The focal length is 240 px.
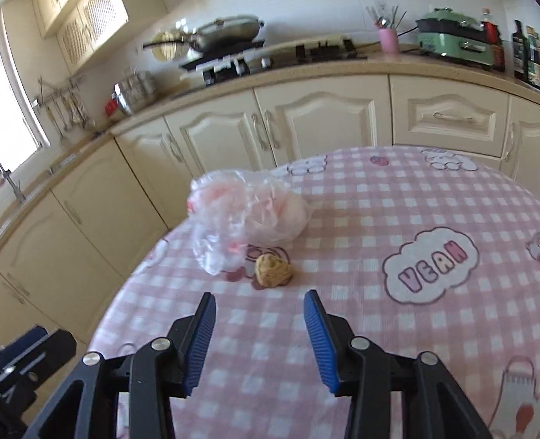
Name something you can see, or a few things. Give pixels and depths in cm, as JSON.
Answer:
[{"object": "small crumpled tan paper ball", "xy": [272, 271], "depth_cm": 18.0}, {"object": "pink-and-white checked cloth", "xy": [393, 218], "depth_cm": 20.3}]

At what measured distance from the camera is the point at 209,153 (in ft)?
3.026

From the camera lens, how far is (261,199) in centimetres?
20.6

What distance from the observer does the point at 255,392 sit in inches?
4.84

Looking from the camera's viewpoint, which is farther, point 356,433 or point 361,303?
point 361,303

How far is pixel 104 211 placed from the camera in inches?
39.24

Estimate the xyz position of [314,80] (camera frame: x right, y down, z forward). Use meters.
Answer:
(0.129, -0.400, 0.605)

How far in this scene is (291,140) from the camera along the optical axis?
2.537 feet

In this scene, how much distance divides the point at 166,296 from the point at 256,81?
2.214 feet

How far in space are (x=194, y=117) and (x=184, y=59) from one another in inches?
28.85

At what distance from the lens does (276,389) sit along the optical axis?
0.122 metres

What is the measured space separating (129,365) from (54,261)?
1122 mm

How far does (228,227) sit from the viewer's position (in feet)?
0.673

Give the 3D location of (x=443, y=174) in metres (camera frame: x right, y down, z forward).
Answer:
(0.205, -0.057, 0.228)

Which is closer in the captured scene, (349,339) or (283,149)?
(349,339)

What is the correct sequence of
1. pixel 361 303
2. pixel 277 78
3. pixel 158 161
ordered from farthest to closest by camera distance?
pixel 158 161 → pixel 277 78 → pixel 361 303

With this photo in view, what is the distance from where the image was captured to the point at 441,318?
0.124m

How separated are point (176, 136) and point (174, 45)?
750 mm
